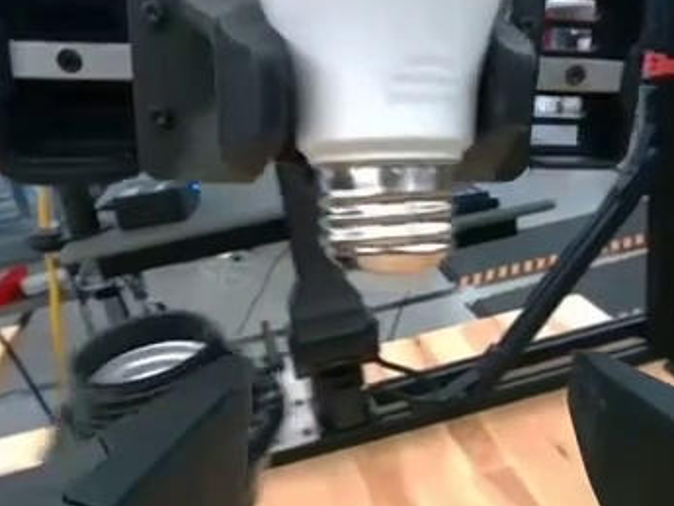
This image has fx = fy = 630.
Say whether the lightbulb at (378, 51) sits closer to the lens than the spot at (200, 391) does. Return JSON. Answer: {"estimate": false}
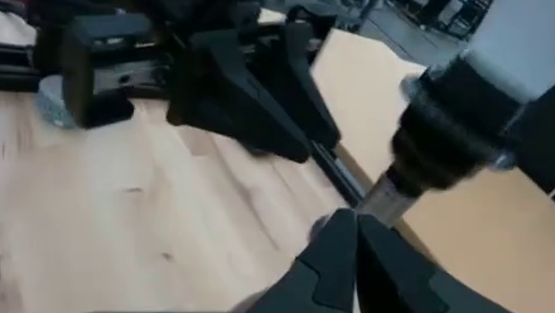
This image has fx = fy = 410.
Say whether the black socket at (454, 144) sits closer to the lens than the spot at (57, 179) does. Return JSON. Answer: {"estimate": true}
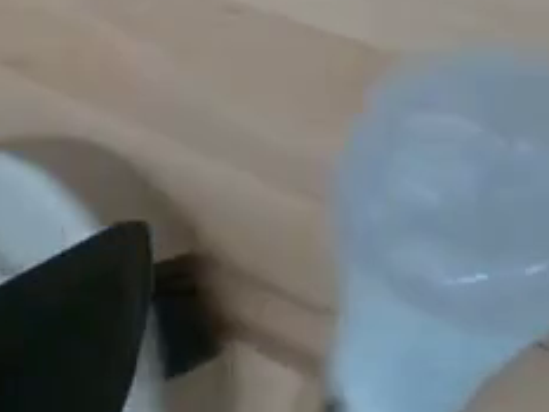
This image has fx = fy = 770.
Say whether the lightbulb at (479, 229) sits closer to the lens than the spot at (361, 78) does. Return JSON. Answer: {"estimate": true}
